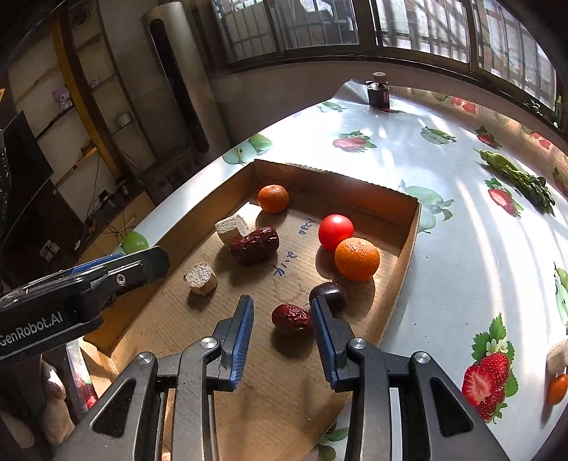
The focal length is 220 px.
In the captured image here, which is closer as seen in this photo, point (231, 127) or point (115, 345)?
point (115, 345)

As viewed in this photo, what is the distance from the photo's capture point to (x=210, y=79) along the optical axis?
141.1 cm

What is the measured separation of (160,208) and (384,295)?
27.9 cm

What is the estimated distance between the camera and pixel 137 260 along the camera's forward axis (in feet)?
0.323

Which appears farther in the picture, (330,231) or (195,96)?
(195,96)

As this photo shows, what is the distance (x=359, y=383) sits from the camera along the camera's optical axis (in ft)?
0.187

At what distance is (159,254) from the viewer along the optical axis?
0.373ft

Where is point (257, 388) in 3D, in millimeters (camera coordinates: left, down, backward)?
(16, 100, -127)

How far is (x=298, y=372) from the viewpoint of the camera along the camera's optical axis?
5.15 inches

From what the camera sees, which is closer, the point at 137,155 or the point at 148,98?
the point at 148,98

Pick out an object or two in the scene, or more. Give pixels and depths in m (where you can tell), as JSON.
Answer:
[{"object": "plum", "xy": [328, 294]}, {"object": "dark jar", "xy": [378, 92], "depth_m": 0.393}, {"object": "shallow cardboard tray", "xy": [408, 255], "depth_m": 0.135}, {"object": "green vegetable", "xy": [518, 177]}, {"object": "fruit-print cloth", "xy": [443, 248], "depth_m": 0.166}, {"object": "small orange fruit", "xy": [557, 388]}]

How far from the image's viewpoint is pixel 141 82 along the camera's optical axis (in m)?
1.066

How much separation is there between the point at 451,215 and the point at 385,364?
8.29 inches

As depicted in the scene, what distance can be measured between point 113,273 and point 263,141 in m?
0.320

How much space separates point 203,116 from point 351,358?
1865 millimetres

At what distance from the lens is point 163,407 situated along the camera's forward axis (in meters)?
0.053

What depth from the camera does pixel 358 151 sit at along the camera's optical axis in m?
0.294

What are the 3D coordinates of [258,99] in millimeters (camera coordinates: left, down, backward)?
(169, -1102, -1374)
